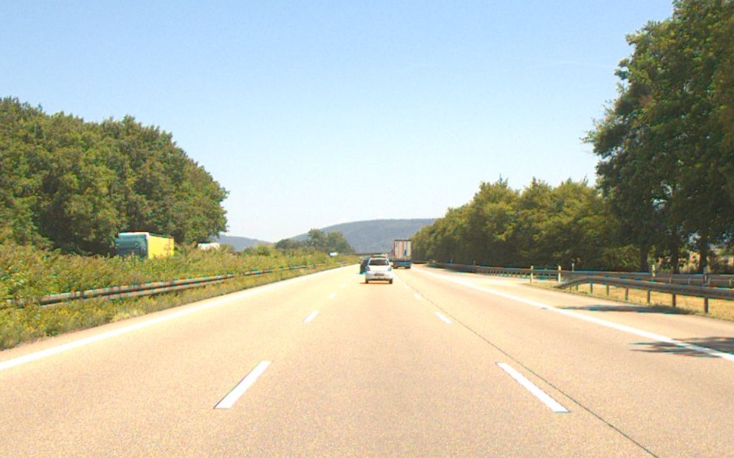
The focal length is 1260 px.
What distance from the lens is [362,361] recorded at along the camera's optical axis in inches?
750

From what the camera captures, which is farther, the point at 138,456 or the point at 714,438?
the point at 714,438

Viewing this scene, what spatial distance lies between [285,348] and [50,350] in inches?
153

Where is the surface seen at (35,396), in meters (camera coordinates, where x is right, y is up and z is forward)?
(-3.68, -1.77, 14.05)

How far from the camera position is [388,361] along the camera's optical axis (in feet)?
62.6

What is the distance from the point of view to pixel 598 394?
47.1 feet

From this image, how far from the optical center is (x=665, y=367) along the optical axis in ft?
58.8

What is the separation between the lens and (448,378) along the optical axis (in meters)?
16.2

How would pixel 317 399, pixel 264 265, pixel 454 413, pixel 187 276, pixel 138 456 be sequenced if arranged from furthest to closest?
pixel 264 265 > pixel 187 276 > pixel 317 399 > pixel 454 413 > pixel 138 456

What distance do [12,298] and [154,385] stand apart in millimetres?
8066

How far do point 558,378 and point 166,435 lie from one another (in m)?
6.78

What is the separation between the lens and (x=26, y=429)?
448 inches

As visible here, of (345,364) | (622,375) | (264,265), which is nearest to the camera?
(622,375)

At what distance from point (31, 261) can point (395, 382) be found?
39.3ft

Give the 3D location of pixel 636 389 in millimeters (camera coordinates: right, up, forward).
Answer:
(3191, -1826, 14835)

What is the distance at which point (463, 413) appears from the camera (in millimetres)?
12488

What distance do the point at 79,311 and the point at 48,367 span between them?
9682 mm

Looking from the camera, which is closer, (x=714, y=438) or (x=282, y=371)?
(x=714, y=438)

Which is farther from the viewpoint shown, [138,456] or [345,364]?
[345,364]

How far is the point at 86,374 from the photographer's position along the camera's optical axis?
1671cm

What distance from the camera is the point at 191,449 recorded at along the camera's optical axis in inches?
403

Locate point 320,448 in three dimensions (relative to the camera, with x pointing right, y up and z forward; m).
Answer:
(-0.37, -1.70, 10.20)

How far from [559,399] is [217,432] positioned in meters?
4.39
